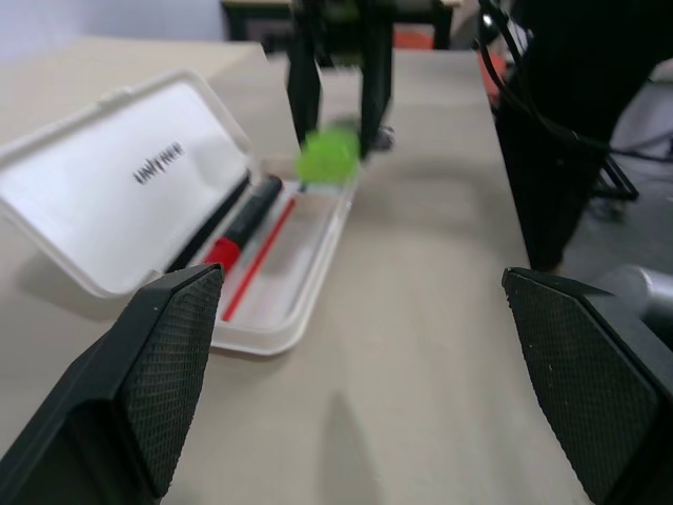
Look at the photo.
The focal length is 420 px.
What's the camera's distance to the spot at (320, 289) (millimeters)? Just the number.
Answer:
246
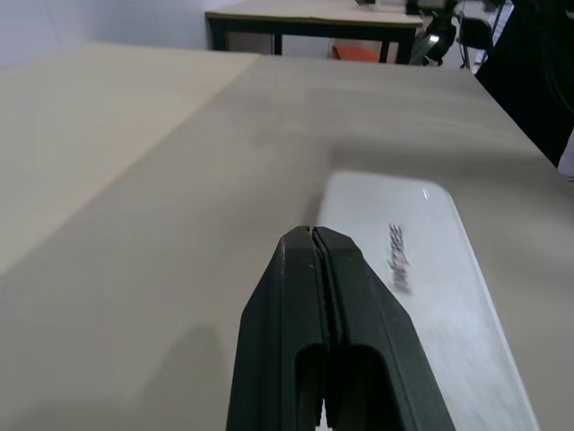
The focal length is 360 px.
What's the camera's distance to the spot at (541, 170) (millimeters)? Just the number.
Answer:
331
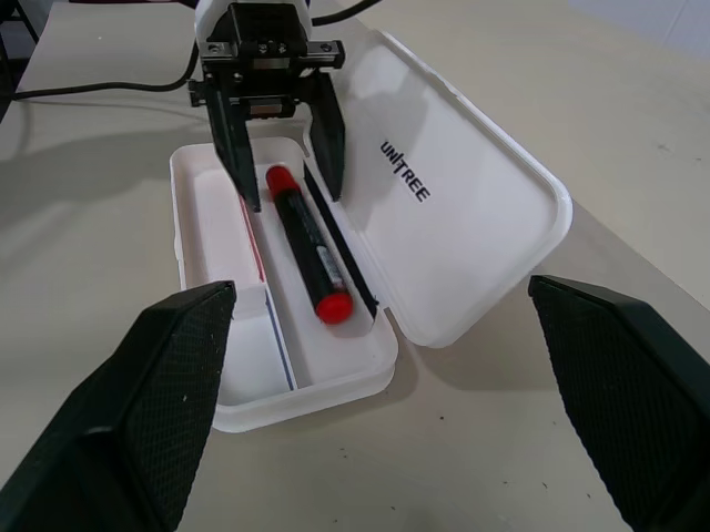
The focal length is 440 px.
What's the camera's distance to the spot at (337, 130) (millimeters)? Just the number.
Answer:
243
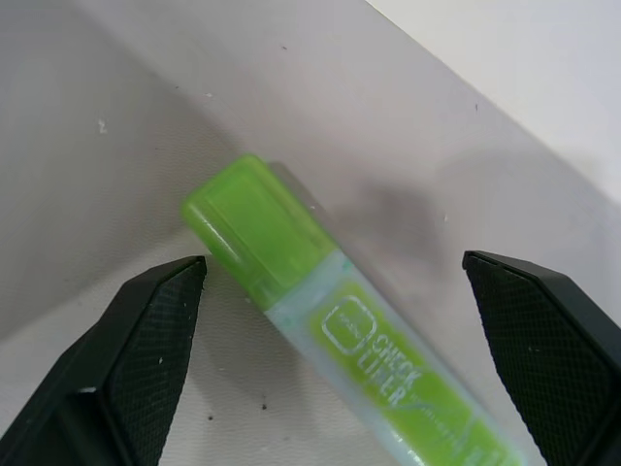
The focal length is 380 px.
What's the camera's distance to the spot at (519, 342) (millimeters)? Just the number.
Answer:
78
